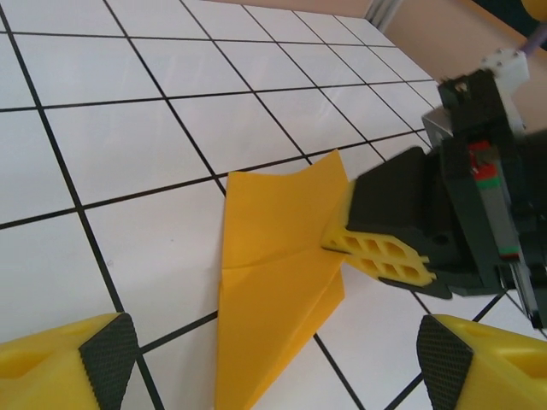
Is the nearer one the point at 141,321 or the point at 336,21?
the point at 141,321

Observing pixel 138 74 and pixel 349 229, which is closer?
pixel 349 229

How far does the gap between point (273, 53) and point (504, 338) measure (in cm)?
43.6

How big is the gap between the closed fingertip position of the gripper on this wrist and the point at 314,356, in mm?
133

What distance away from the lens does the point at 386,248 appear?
15.8 centimetres

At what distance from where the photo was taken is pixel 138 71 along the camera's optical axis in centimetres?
32.1

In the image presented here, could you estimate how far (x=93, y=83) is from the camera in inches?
11.43

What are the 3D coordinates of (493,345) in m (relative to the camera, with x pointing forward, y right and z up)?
(0.071, 0.047, -0.029)

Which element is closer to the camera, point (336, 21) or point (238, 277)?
point (238, 277)

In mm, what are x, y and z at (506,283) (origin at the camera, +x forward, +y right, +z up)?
(145, 102, -33)

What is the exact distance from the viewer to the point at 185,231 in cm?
23.3

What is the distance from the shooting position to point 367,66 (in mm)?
523

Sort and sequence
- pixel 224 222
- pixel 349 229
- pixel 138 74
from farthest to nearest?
pixel 138 74 → pixel 224 222 → pixel 349 229

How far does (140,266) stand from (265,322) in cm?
8.4

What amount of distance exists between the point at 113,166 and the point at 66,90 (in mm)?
90

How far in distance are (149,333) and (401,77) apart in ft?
1.752

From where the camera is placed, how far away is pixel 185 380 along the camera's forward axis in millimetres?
178

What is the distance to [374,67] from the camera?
1.753ft

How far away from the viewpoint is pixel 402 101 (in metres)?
0.491

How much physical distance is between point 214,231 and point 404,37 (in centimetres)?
66.7

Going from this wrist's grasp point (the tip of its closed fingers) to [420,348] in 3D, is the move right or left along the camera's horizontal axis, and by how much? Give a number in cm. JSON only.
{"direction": "right", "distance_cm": 4.0}

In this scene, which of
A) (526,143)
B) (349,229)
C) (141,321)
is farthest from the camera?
(141,321)

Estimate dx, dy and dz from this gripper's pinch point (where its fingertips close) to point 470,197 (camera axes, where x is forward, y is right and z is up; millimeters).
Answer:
(19, 65, 37)

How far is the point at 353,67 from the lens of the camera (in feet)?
1.649

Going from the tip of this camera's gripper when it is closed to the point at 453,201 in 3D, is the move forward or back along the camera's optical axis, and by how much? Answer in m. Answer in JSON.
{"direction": "forward", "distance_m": 0.022}

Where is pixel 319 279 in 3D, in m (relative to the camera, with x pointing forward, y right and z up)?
(0.192, 0.027, -0.041)

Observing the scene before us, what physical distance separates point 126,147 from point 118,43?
0.480 ft
